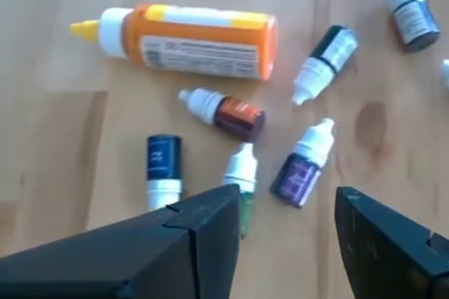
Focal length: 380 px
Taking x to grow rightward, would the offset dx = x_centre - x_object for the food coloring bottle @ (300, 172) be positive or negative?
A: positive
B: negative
B
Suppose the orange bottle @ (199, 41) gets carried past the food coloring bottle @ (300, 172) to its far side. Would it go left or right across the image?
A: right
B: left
A
